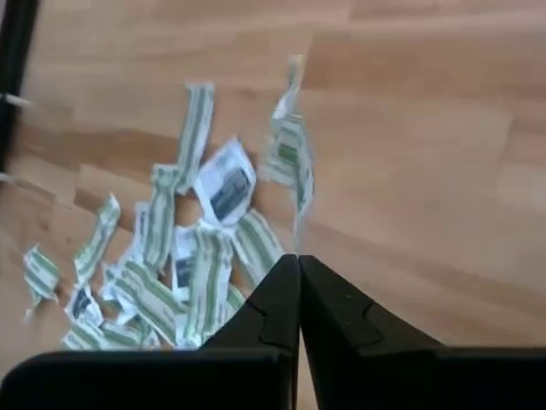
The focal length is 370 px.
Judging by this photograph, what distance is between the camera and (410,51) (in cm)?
19.5

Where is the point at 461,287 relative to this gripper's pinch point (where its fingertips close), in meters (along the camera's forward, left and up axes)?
(0.059, -0.077, -0.019)

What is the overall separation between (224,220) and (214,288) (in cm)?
4.7

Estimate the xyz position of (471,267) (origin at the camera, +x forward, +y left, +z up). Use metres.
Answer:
(0.167, -0.090, -0.028)

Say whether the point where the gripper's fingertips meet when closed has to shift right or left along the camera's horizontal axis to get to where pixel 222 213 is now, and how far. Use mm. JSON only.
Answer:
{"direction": "left", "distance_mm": 44}

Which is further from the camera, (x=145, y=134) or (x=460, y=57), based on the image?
(x=145, y=134)

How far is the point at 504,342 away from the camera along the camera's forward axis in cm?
15.6

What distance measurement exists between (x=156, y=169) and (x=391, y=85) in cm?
19.7

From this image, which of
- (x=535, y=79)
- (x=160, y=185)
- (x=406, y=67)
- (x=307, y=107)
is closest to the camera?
(x=535, y=79)

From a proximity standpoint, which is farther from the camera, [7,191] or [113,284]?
[7,191]

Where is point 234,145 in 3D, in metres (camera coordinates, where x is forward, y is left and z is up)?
(0.259, 0.027, 0.042)

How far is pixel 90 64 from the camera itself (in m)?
0.399

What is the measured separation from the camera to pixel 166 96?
313 millimetres

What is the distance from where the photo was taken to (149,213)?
303mm

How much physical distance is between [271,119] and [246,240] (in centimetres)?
8.2

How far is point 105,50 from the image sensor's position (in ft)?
1.260

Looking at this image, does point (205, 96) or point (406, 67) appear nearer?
point (406, 67)

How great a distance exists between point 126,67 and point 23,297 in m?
0.298

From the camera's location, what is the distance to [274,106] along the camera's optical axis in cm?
24.3

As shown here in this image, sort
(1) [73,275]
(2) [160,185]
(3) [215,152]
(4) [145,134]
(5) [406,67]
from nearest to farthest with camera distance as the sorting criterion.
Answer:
1. (5) [406,67]
2. (3) [215,152]
3. (2) [160,185]
4. (4) [145,134]
5. (1) [73,275]

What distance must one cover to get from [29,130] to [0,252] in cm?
16.8

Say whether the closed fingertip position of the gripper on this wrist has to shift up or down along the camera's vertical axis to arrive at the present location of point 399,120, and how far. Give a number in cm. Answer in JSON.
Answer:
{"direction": "up", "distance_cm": 6.3}

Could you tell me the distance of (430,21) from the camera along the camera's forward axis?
0.625 feet

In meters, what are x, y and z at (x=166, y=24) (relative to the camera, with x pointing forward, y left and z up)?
(0.326, 0.096, 0.162)

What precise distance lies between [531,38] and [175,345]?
0.278 metres

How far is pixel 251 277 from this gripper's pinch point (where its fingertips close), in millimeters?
129

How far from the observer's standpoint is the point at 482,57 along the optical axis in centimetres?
17.4
